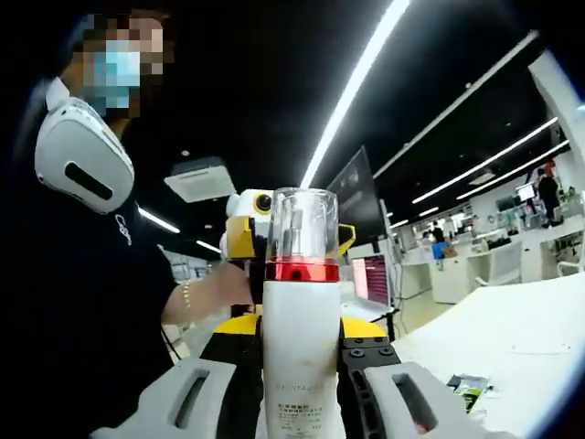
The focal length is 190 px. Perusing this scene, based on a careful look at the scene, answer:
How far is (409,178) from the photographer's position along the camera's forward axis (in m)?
4.25

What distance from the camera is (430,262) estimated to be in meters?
2.66

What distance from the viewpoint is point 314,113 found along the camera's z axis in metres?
2.15

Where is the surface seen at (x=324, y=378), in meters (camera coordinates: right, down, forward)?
(0.010, 0.075, 0.074)

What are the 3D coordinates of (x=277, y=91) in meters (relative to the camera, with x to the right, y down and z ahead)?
(-0.294, -1.499, 1.728)

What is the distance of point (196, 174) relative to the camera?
218.9 centimetres

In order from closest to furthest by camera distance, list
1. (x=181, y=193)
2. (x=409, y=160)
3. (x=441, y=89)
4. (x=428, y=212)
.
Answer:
(x=441, y=89)
(x=181, y=193)
(x=409, y=160)
(x=428, y=212)

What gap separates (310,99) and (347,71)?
56.8 centimetres

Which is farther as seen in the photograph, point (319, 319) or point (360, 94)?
point (360, 94)

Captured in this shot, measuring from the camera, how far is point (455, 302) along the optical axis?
205.0 cm

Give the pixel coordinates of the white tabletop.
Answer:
(512, 329)

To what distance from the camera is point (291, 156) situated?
2937 millimetres

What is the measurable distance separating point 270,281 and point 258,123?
98.22 inches

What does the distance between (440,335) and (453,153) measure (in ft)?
13.90

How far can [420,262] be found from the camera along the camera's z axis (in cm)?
297.7

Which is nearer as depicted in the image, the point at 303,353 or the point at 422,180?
the point at 303,353

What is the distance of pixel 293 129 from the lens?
2360mm

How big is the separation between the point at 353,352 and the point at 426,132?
138.46 inches

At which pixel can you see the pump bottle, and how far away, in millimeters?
(302,311), 80 millimeters
